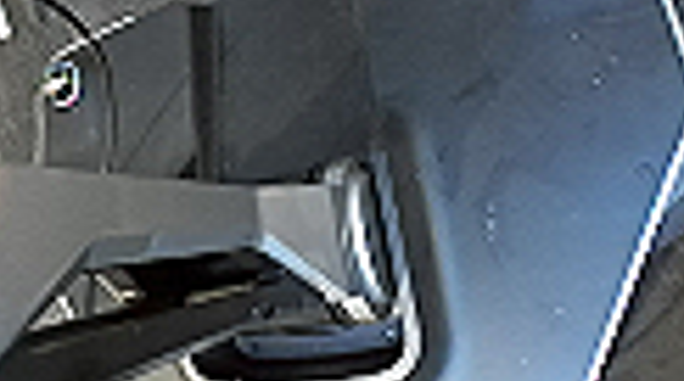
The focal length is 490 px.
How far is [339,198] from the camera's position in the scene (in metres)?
0.327

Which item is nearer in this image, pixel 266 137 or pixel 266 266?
pixel 266 266

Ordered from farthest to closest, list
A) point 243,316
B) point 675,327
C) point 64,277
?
point 675,327, point 243,316, point 64,277

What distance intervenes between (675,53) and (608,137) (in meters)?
0.075

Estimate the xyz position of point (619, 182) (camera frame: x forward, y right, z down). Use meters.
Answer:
(0.360, 0.197, -0.006)

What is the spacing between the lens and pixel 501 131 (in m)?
0.393

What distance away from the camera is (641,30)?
0.370 meters

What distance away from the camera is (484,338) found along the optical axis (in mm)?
372

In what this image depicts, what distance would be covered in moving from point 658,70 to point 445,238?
194 mm

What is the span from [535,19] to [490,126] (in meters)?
0.093

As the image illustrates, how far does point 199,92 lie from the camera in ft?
1.681

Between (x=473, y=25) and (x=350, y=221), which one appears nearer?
(x=350, y=221)

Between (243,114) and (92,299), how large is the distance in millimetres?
252

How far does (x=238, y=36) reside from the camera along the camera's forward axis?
1.784ft

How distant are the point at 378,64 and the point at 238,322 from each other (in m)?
0.279

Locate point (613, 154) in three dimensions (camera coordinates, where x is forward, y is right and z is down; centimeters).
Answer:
(36.4, 19.6, -2.7)

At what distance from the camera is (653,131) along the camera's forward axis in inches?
14.07

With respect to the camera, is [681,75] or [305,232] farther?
[681,75]

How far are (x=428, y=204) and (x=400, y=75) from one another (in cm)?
11.6

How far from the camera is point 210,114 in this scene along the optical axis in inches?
20.29

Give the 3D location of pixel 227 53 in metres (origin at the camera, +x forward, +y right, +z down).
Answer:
(0.543, -0.130, -0.156)

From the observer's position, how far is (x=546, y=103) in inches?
15.15

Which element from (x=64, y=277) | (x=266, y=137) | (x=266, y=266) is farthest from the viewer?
(x=266, y=137)
